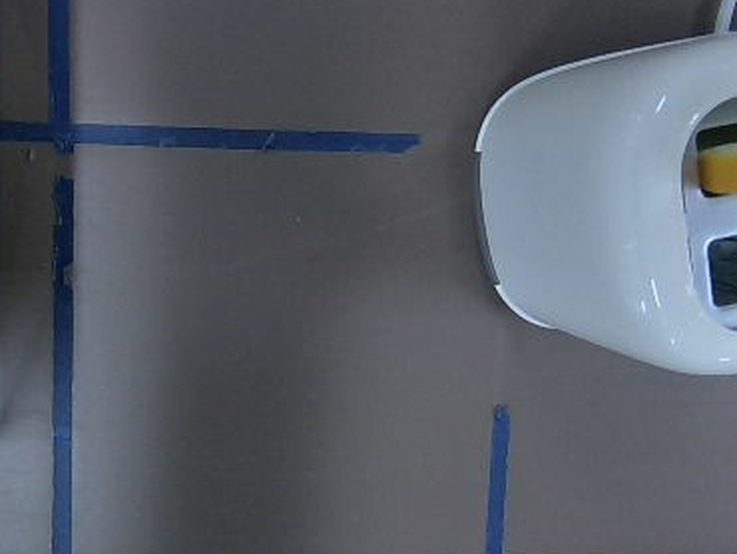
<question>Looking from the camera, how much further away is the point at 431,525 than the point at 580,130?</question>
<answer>About 162 mm.</answer>
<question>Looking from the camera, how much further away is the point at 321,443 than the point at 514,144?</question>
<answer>About 68 mm.</answer>
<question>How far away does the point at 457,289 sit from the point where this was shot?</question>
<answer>About 506 mm.</answer>
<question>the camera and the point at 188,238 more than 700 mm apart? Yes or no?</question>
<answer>No.</answer>
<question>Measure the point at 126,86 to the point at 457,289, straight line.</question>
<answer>About 202 mm.</answer>
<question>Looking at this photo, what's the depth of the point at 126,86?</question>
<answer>About 448 mm.</answer>
